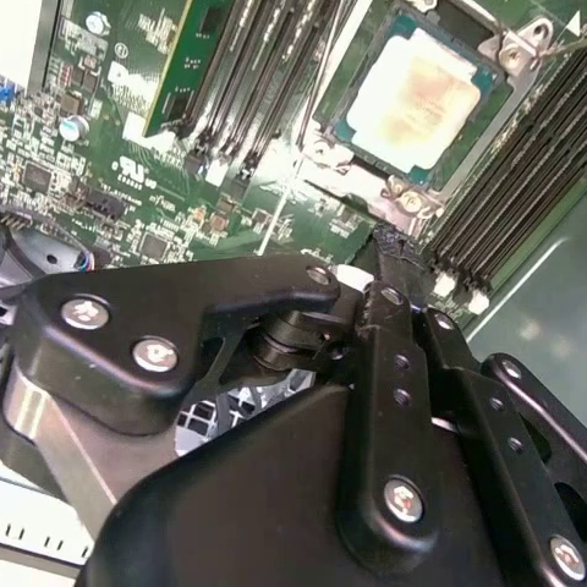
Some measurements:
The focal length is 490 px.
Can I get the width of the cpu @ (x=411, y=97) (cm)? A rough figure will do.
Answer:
About 4 centimetres.
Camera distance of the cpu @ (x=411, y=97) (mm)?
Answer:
About 191 millimetres.
